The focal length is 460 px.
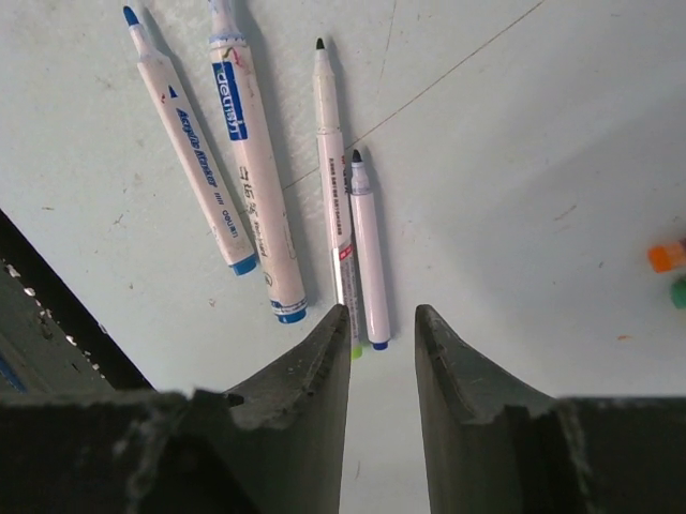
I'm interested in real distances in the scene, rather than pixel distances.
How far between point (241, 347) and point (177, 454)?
0.21 metres

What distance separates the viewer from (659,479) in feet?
0.10

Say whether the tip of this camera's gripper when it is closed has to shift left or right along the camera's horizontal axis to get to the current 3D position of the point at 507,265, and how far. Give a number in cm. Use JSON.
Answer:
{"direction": "right", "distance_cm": 5.4}

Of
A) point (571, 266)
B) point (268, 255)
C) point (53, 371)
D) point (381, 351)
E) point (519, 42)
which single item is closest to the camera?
point (519, 42)

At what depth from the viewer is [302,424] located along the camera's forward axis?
69 millimetres

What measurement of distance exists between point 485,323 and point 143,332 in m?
0.18

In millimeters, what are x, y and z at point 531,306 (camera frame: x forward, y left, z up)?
(185, -78, -21)

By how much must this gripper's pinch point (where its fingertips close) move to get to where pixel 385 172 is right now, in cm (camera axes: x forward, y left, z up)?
(3.2, -0.4, 5.1)

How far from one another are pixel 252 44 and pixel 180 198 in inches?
2.99

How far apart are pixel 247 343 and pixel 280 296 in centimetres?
4.9

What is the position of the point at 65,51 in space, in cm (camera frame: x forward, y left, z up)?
(20.1, 11.5, 8.6)

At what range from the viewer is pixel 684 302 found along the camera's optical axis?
0.16 meters

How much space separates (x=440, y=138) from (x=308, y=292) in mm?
91

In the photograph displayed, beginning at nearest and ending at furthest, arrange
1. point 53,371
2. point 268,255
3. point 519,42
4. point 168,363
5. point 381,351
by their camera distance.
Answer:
point 519,42 < point 268,255 < point 381,351 < point 168,363 < point 53,371

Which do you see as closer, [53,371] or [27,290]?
[27,290]

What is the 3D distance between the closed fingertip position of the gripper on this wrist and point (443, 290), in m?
0.05

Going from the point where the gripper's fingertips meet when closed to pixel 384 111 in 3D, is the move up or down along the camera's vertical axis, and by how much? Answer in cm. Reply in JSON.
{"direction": "up", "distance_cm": 7.2}

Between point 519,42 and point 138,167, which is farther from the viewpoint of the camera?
point 138,167

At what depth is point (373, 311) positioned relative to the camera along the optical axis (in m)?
0.20

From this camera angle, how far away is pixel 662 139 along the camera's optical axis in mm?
148

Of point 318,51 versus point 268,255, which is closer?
point 318,51

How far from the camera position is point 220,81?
172mm

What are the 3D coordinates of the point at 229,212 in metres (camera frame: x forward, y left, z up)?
(0.201, 0.048, 0.019)

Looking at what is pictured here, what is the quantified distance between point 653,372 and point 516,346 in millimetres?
57

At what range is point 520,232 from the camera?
17.5 cm

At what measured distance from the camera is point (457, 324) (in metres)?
0.20

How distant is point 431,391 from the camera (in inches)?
3.67
